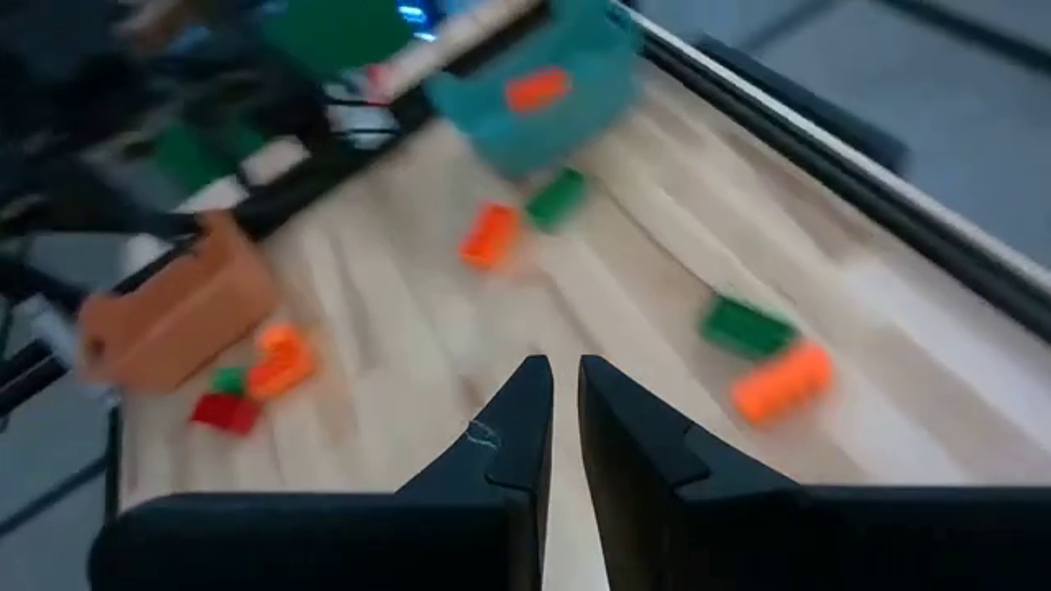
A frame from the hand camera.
In camera directions, the orange block near 790,380 must be moved to the red block near 224,411 by 46.8 cm left, 6.1 cm down and 17.9 cm forward.
In this photo, the way the red block near 224,411 must go, left or right, to reach the teal bin near 588,43 is right.
Vertical direction in the photo, the green block near 743,329 to the teal bin near 588,43: up.
In this photo, the way the red block near 224,411 must go, left or right, to reach the green block near 743,329 is right.
toward the orange block near 790,380, the camera-relative depth direction for the teal bin near 588,43: closer
the depth move for the green block near 743,329 to reach the teal bin near 588,43, relative to the camera, is farther
